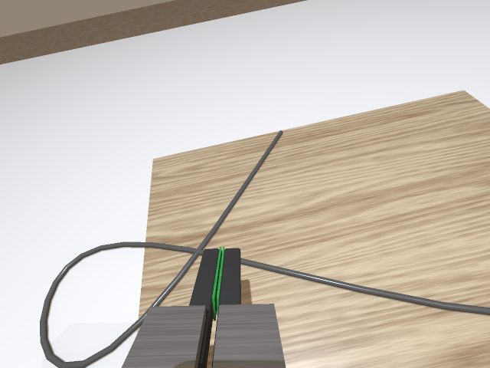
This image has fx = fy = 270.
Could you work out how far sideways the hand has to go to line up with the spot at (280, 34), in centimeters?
Right: 7.4 cm
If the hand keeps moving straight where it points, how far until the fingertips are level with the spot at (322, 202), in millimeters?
75 mm
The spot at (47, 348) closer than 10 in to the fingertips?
Yes
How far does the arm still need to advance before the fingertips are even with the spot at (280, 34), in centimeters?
34.8 cm
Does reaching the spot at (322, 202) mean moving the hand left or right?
Right
